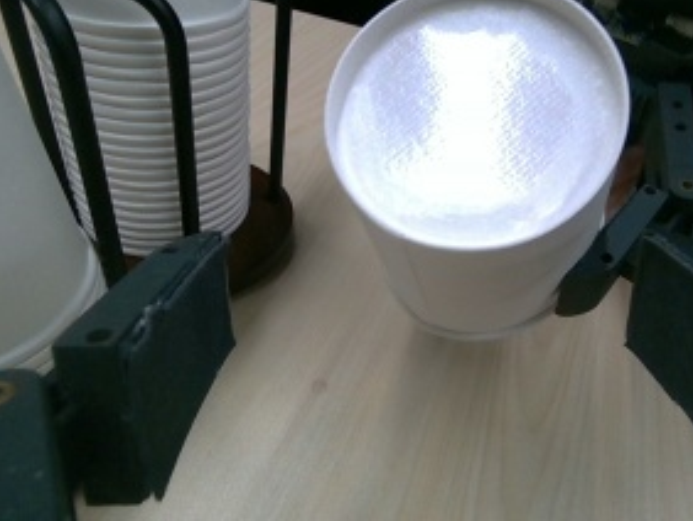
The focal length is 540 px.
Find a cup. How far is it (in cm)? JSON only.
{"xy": [477, 106], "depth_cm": 9.9}
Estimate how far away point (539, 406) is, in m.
0.210
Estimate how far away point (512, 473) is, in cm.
18.7
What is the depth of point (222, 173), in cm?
22.0
